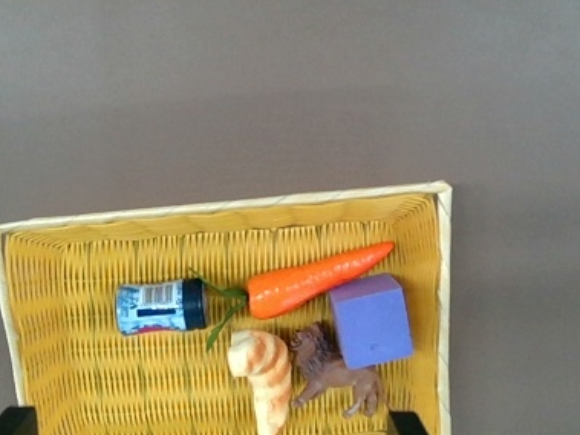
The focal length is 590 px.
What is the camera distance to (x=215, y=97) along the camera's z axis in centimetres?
53.0

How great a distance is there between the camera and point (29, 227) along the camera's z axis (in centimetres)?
48.6

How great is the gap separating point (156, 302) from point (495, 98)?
0.352m

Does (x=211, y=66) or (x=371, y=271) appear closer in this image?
(x=211, y=66)

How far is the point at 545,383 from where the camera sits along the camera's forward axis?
0.592 m

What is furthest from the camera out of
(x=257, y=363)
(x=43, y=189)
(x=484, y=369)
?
(x=484, y=369)

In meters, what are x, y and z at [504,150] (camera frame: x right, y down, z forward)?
(0.194, -0.061, 0.547)

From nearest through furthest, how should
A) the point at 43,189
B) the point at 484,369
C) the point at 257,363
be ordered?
the point at 257,363 < the point at 43,189 < the point at 484,369

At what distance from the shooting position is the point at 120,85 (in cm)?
52.5

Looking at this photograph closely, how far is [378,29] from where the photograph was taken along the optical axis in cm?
52.3

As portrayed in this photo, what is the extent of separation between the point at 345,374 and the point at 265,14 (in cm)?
33.2

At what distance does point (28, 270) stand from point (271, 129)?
0.830 ft

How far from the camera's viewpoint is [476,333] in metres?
0.580

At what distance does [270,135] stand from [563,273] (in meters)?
0.306

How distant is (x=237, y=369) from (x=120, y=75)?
0.913ft

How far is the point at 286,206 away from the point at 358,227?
9.2cm

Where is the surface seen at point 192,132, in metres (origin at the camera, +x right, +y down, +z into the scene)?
(-0.090, -0.078, 0.535)

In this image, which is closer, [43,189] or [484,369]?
[43,189]

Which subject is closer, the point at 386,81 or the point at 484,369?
the point at 386,81

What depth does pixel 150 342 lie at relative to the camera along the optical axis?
22.45 inches

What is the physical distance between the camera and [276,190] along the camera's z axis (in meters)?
0.548

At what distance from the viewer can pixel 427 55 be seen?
0.529 metres

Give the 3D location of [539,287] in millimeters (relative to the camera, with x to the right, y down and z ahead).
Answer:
(235, 66, 573)
